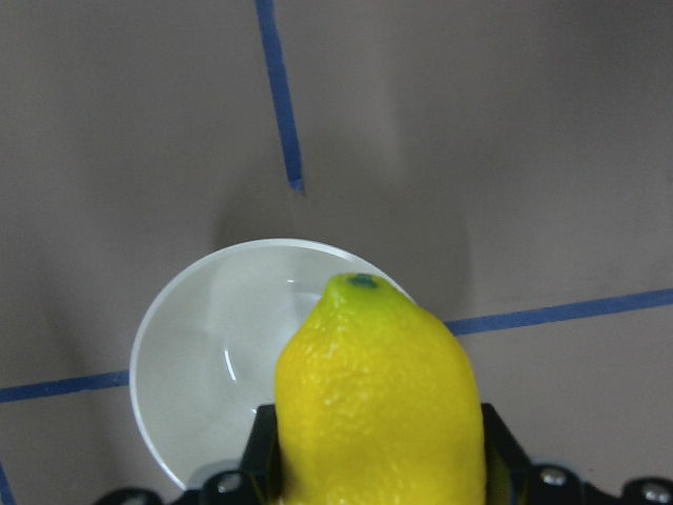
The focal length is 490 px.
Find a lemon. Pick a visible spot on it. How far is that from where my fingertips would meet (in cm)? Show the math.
Where the fingertips would meet: pixel (374, 428), depth: about 16.0 cm
Lemon: pixel (380, 409), depth: about 12.5 cm
Forward = object depth - fingertip depth = 12.5 - 16.0 = -3.5 cm
Right of the fingertips: about -0.1 cm
Down from the fingertips: about -1.7 cm
Distance = sqrt(forward^2 + right^2 + down^2) = sqrt((-3.5)^2 + (-0.1)^2 + (-1.7)^2) = 3.9 cm
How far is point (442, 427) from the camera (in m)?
0.13
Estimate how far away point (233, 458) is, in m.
0.28
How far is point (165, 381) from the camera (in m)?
0.26
